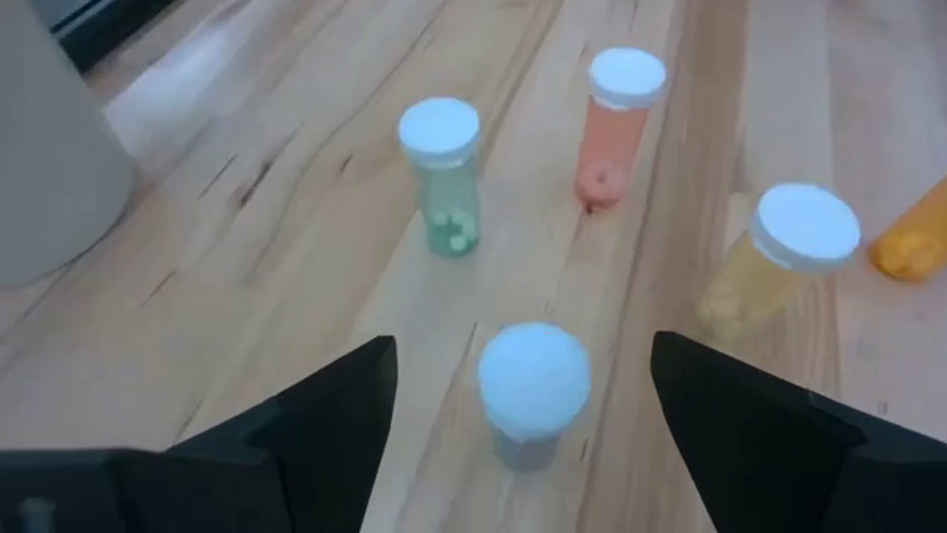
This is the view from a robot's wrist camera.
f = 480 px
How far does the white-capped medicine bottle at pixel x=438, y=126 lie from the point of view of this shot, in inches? Close to 6.1 inches.
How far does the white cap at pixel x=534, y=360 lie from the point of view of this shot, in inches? Close to 4.4 inches.
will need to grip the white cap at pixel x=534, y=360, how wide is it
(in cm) It's about 2.5 centimetres across.
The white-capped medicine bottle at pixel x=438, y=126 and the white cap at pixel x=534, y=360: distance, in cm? Approximately 8.4 centimetres.
